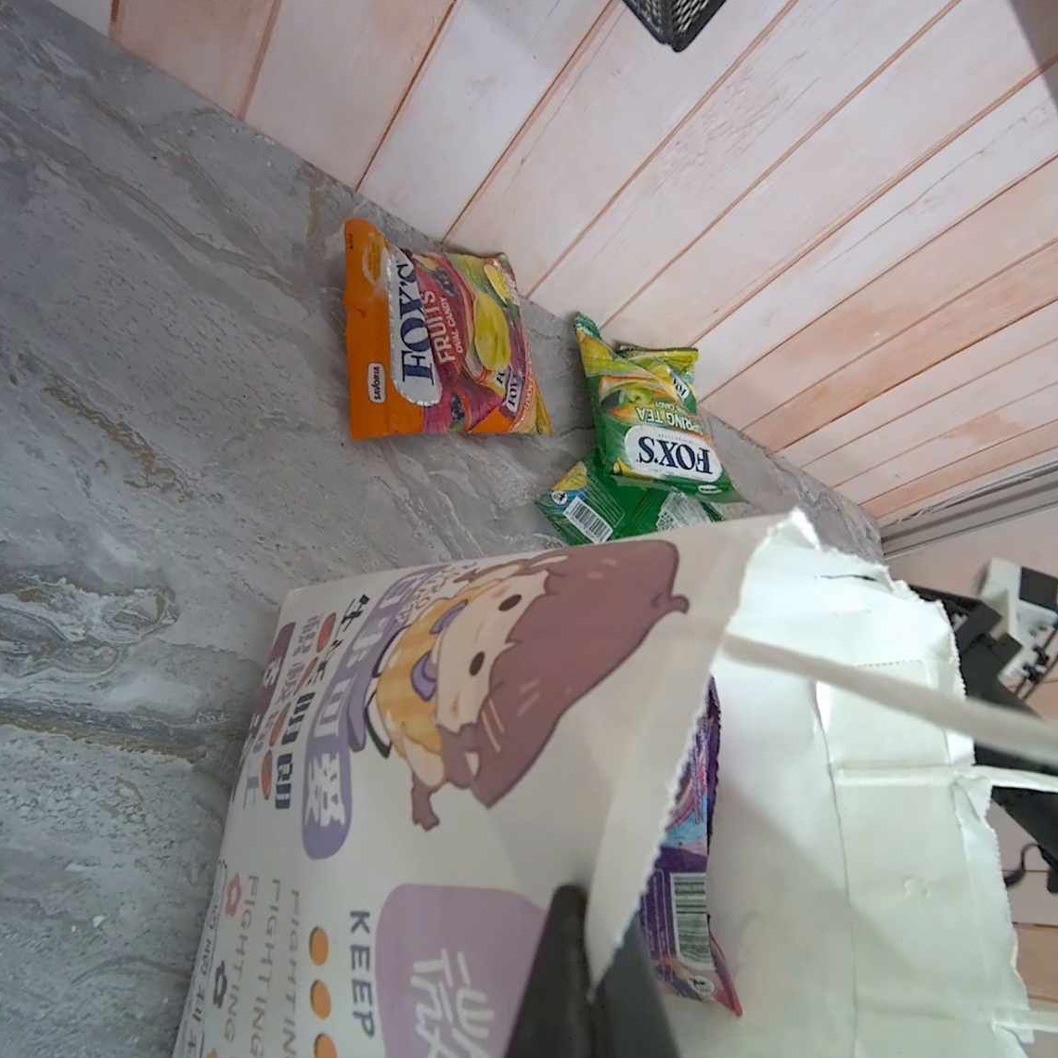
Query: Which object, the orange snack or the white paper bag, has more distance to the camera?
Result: orange snack
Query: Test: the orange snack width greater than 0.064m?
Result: Yes.
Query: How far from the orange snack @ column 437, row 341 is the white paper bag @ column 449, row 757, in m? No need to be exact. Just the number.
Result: 0.32
